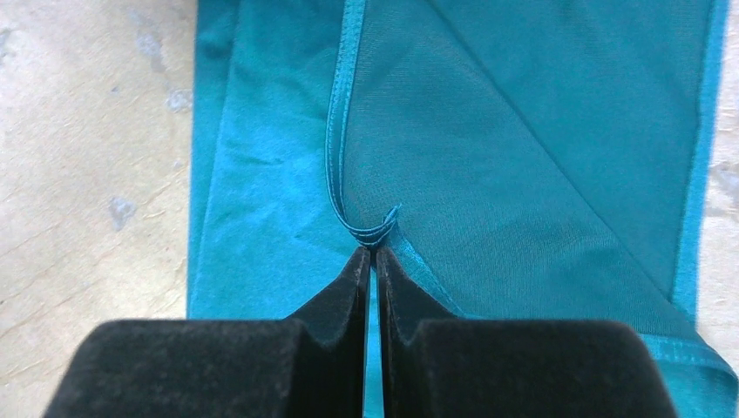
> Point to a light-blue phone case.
I can't find the light-blue phone case in this picture.
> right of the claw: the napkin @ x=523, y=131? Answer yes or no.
Yes.
